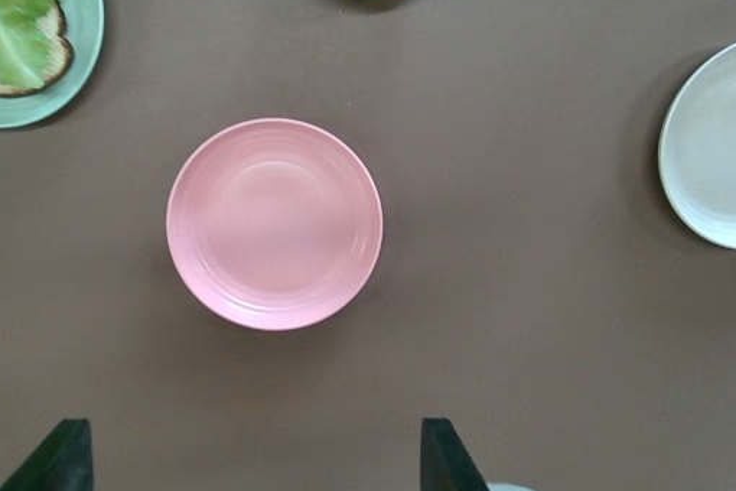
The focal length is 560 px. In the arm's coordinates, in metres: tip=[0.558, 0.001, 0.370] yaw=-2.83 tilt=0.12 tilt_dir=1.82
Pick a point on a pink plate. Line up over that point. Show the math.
Pink plate: pixel (274, 223)
Where the gripper would land: (284, 204)
Gap right in the image ≈ -0.010 m
Gap up in the image ≈ -0.018 m
Image right, in the arm's axes = (cos(yaw), sin(yaw)) = (cos(-2.83), sin(-2.83)) = (-0.952, -0.307)
Image up, in the arm's axes = (-sin(yaw), cos(yaw)) = (0.307, -0.952)
Move = gap right × image right + gap up × image up = -0.010 × (-0.952, -0.307) + (-0.018) × (0.307, -0.952) = (0.004, 0.020) m
Goal = tip + move = (0.558, 0.001) + (0.004, 0.020) = (0.562, 0.021) m
Length of the move = √(0.004² + 0.020²) = 0.02040 m
Lined up before moving (within 0.02 m)? 0.02040 ≥ 0.02, so no
